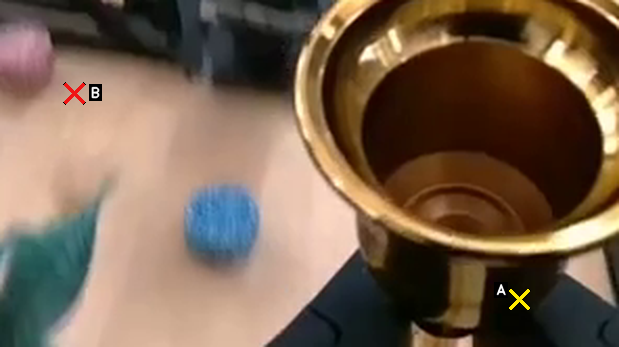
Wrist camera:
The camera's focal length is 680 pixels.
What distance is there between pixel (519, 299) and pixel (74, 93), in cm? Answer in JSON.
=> {"estimate_cm": 68.2}
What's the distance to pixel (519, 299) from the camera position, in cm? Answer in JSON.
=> {"estimate_cm": 7.4}
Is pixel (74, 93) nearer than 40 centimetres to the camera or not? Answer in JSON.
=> {"estimate": false}
